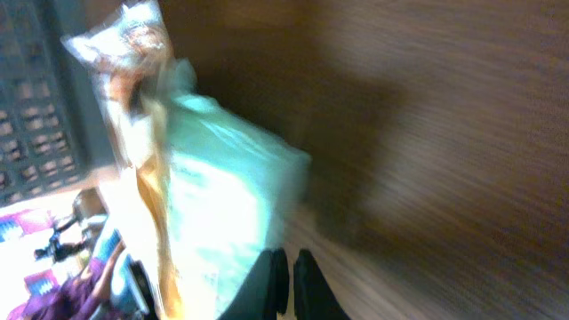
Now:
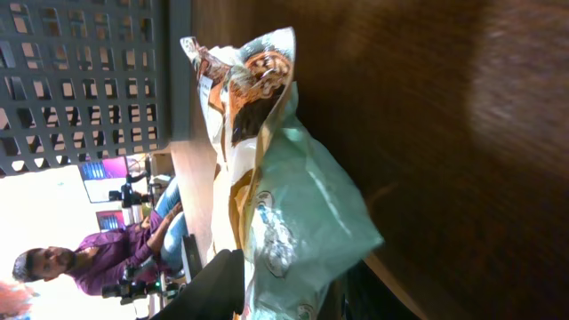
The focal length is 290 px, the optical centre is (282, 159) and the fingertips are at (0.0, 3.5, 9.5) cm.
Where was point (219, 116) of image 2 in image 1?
[116, 105]
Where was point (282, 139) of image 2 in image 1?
[185, 112]
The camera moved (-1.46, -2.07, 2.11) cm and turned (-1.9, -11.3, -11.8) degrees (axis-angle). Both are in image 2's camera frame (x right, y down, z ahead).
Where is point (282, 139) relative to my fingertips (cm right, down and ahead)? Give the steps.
Same point in image 1: (185, 112)
Lens distortion: small
With the camera's turn undone = (185, 112) rotated by (1.9, 11.3, 11.8) degrees = (257, 92)
Parallax in y = 92 − 139 = -47 px
Pixels from centre = 92 − 159 = -67 px
Depth = (focal length × move down − pixels from centre × move ahead) / parallax = (290 × (-2.07) − (-67) × 2.11) / (-47) = (-600.3 − (-141.37)) / (-47) = -458.93 / (-47) = 9.8 cm
Right of the camera = (x − centre x) × depth / focal length = (282 − 282) × 9.8 / 290 = 0.0 cm
Down from the camera = (y − centre y) × depth / focal length = (139 − 159) × 9.8 / 290 = -0.7 cm
From the fingertips = (right, down, depth) − fingertips = (0.0, -0.7, 9.8) − (0.0, 3.5, 9.5) = (0.0, -4.2, 0.3) cm
Between the fingers? no
